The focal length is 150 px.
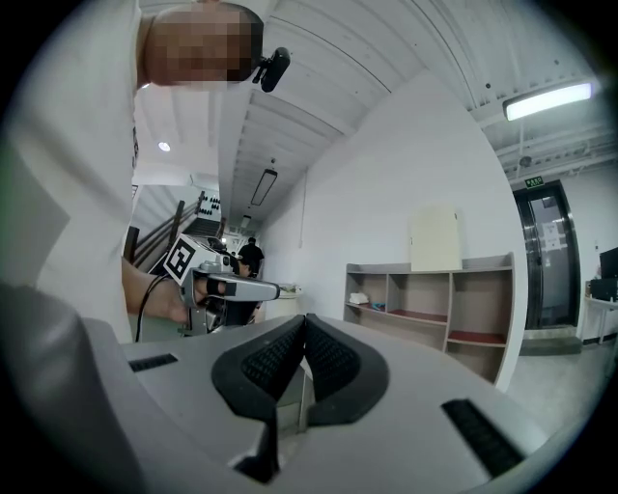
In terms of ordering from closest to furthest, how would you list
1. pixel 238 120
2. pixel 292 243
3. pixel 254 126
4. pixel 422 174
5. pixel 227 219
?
1. pixel 422 174
2. pixel 238 120
3. pixel 254 126
4. pixel 292 243
5. pixel 227 219

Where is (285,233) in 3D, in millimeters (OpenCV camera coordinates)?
(-428, -209, 2656)

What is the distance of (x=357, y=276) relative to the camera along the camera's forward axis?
1.007 m

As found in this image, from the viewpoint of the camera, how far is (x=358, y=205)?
116.4 centimetres

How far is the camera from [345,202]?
52.24 inches

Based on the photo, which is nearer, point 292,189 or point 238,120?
point 238,120

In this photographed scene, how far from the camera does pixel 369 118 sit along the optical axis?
115.2 centimetres

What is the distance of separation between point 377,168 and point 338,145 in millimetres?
857

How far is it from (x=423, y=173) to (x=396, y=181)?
19.6cm

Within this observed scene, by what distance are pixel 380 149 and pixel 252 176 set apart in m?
2.359

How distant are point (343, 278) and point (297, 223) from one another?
4.258ft

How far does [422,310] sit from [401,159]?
0.976 metres

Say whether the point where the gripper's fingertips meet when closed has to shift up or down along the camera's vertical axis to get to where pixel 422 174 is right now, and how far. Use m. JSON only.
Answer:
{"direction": "up", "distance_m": 0.482}

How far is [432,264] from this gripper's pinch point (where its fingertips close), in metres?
0.732

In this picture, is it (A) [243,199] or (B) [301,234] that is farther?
(A) [243,199]

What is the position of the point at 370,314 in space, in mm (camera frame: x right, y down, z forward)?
(419, 474, 889)

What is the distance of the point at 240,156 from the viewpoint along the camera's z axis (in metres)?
2.059

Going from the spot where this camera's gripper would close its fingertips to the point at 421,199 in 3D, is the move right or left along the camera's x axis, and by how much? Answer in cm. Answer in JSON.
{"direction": "right", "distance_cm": 66.7}

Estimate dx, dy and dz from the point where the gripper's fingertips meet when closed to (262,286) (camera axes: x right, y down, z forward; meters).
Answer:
(-0.059, 0.006, 0.090)

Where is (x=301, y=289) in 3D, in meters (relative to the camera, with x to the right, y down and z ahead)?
(-0.084, 0.569, 1.761)

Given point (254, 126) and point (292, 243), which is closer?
point (254, 126)

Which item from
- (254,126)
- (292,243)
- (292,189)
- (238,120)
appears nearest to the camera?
(238,120)

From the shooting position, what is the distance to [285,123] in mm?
1481

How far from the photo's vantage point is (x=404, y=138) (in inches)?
32.20

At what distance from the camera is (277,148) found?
6.217 ft

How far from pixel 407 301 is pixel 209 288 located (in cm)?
90.6

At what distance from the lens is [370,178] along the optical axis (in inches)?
42.91
